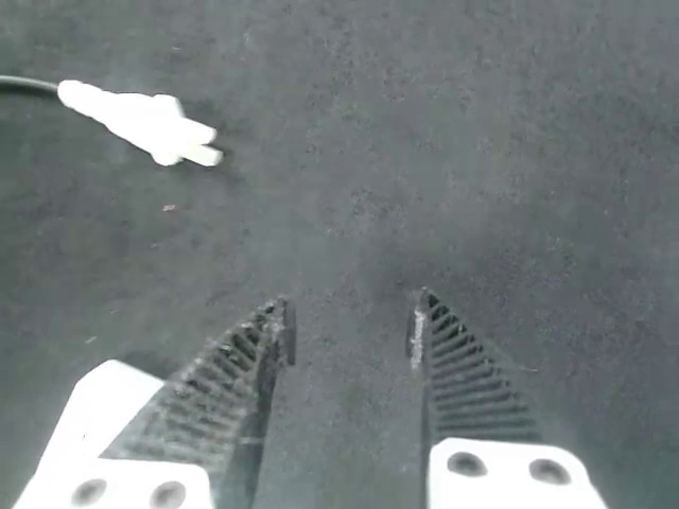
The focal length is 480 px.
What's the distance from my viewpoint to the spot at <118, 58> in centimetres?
~16.5 cm

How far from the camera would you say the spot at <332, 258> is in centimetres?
~17.6 cm

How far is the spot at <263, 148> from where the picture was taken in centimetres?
~17.1 cm

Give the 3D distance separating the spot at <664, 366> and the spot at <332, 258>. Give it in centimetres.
~14.0 cm

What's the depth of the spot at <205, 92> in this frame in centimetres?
~16.8 cm

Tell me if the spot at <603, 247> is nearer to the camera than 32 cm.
yes

